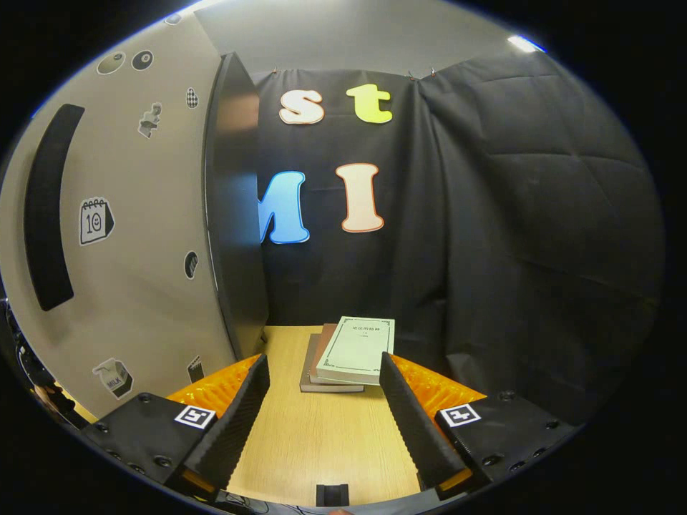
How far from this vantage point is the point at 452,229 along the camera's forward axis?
70.7 centimetres

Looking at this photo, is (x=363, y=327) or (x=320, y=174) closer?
(x=363, y=327)

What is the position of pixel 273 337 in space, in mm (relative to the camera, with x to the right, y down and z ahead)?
(-239, 317, 715)

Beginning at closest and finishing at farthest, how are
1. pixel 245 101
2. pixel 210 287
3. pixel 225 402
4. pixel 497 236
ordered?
1. pixel 225 402
2. pixel 210 287
3. pixel 245 101
4. pixel 497 236

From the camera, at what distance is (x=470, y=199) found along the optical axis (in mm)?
662

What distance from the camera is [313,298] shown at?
83.9cm

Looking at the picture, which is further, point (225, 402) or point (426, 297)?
point (426, 297)

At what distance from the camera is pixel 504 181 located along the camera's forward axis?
54.5cm

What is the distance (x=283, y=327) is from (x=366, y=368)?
17.92 inches

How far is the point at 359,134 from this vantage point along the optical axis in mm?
770

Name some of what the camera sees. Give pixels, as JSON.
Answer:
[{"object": "cabinet door", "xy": [136, 236]}, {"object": "table", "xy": [322, 447]}]

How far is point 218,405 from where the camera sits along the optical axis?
71 millimetres

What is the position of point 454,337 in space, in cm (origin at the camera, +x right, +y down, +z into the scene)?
(42.6, 33.4, 73.0)

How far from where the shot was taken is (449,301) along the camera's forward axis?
29.05 inches

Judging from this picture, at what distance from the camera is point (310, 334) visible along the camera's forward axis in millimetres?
726

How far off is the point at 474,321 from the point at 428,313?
191 millimetres

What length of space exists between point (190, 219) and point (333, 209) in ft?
1.872

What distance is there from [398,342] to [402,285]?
0.275 m
